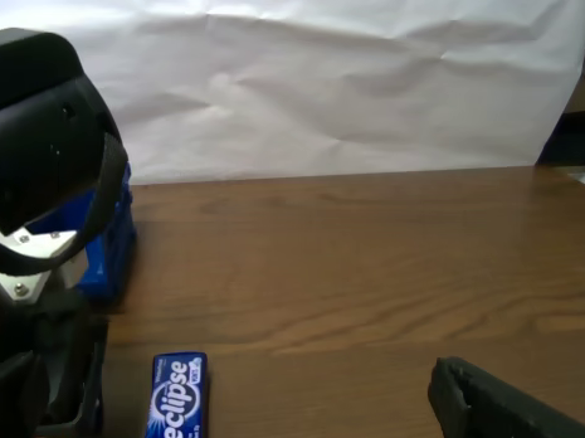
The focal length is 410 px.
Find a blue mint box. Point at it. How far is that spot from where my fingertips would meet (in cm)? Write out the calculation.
Where the fingertips would meet: pixel (244, 357), depth ≈ 9.9 cm
Blue mint box: pixel (179, 409), depth ≈ 25.7 cm
Ahead = object depth − fingertip depth = 25.7 − 9.9 = 15.8 cm
Right of the fingertips ≈ -4.0 cm
Down from the fingertips ≈ 8.1 cm
Distance = √(ahead² + right² + down²) = √(15.8² + (-4.0)² + 8.1²) = 18.2 cm
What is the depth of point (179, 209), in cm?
54.3
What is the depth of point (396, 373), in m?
0.307
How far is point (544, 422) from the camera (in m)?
0.067
